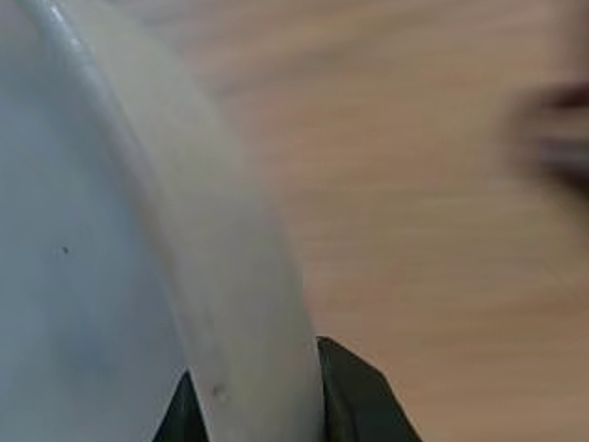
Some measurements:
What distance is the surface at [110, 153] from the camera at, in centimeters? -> 5.8
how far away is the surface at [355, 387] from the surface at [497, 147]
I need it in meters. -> 0.203
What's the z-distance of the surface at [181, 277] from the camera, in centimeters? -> 5.9
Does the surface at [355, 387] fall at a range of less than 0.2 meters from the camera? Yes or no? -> Yes
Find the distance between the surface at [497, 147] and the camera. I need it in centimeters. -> 27.4
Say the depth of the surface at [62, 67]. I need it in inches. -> 2.3
